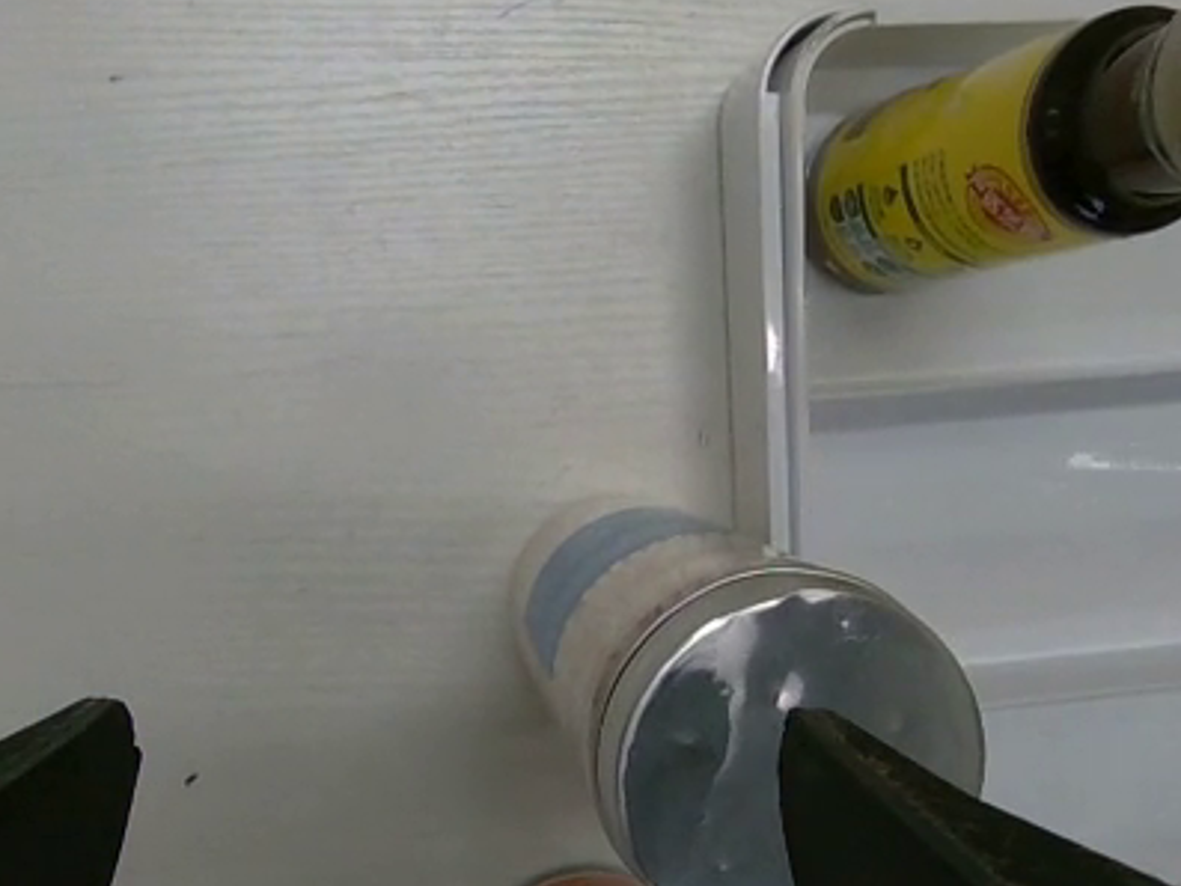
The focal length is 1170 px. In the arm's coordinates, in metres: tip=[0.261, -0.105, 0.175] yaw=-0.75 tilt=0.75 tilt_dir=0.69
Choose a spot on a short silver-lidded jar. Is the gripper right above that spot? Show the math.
Short silver-lidded jar: at (676, 634)
Spot straight below the gripper: (402, 576)
Gap right in the image ≈ 0.036 m
Gap up in the image ≈ 0.009 m, ignoring height (the point only appears below the landing spot because of the viewpoint)
Image right, in the arm's axes = (cos(yaw), sin(yaw)) = (cos(-0.75), sin(-0.75)) = (0.732, -0.682)
Image up, in the arm's axes = (-sin(yaw), cos(yaw)) = (0.682, 0.732)
Move = gap right × image right + gap up × image up = 0.036 × (0.732, -0.682) + 0.009 × (0.682, 0.732) = (0.032, -0.018) m
Target = tip + move = (0.261, -0.105) + (0.032, -0.018) = (0.293, -0.123) m
Distance to move = √(0.032² + (-0.018)²) = 0.037 m
Lined up (within 0.02 m)? 0.037 ≥ 0.02, so no
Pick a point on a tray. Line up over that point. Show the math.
Tray: at (1158, 468)
Spot straight below the gripper: (402, 576)
Gap right in the image ≈ 0.207 m
Gap up in the image ≈ 0.029 m
Image right, in the arm's axes = (cos(yaw), sin(yaw)) = (cos(-0.75), sin(-0.75)) = (0.732, -0.682)
Image up, in the arm's axes = (-sin(yaw), cos(yaw)) = (0.682, 0.732)
Move = gap right × image right + gap up × image up = 0.207 × (0.732, -0.682) + 0.029 × (0.682, 0.732) = (0.171, -0.120) m
Target = tip + move = (0.261, -0.105) + (0.171, -0.120) = (0.432, -0.225) m
Distance to move = √(0.171² + (-0.120)²) = 0.209 m
Already lined up (within 0.02 m)? 0.209 ≥ 0.02, so no
